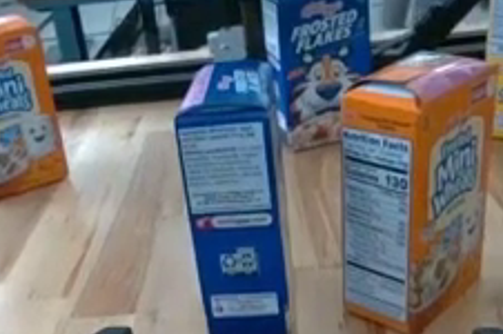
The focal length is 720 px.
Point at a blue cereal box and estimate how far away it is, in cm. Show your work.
Location: (232, 179)
Endpoints: (188, 205), (281, 198)
Size in pixels = sqrt((281 - 188)^2 + (205 - 198)^2) = 93 px
Real size ≈ 4.3 cm
Depth = focal length * real size / size in pixels = 720 * 4.3 / 93 = 33.3 cm
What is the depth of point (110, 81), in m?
0.76
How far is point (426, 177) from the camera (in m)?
0.32
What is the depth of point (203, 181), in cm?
32.6
